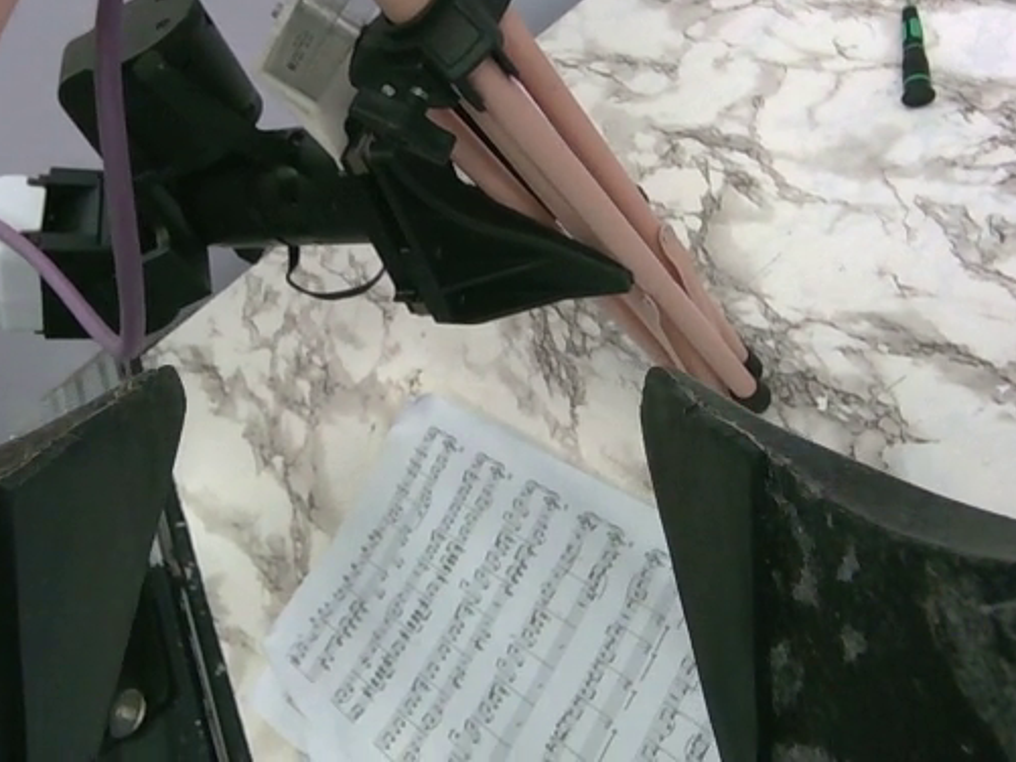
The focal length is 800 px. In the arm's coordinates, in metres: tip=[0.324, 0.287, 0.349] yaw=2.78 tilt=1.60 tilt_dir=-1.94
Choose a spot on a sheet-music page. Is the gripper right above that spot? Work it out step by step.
Sheet-music page: pixel (487, 611)
Where the gripper would land: (733, 744)
Gap right in the image ≈ -0.122 m
Gap up in the image ≈ 0.081 m
Image right, in the arm's axes = (cos(yaw), sin(yaw)) = (cos(2.78), sin(2.78)) = (-0.935, 0.354)
Image up, in the arm's axes = (-sin(yaw), cos(yaw)) = (-0.354, -0.935)
Move = gap right · image right + gap up · image up = -0.122 · (-0.935, 0.354) + 0.081 · (-0.354, -0.935) = (0.085, -0.119) m
New position = tip + move = (0.324, 0.287) + (0.085, -0.119) = (0.409, 0.168) m
Length of the move = √(0.085² + (-0.119)²) = 0.146 m
Lined up (within 0.02 m)? 0.146 ≥ 0.02, so no
